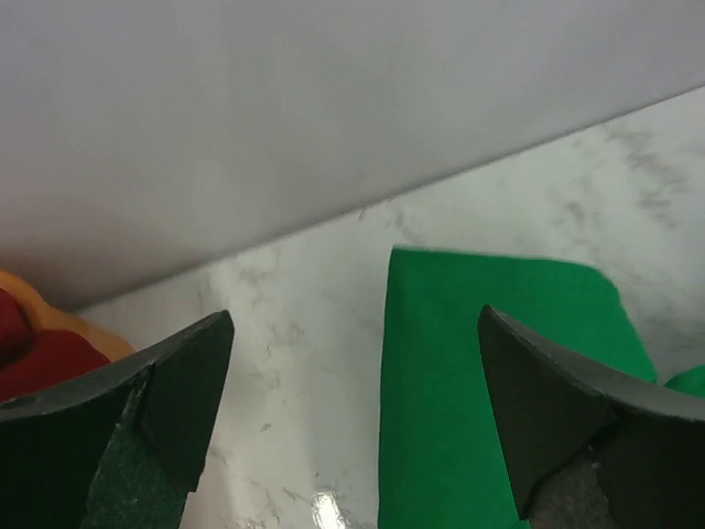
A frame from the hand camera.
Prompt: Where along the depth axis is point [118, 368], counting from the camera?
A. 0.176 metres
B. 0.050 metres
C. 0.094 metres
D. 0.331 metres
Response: C

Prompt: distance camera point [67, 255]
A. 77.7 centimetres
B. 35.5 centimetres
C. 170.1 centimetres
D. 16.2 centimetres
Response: B

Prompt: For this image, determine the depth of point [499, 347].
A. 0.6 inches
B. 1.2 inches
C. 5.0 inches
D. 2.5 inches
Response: C

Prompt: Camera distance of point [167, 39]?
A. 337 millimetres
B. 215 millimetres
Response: B

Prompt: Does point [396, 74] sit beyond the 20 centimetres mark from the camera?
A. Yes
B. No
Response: A

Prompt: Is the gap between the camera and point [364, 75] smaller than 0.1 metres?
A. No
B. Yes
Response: A

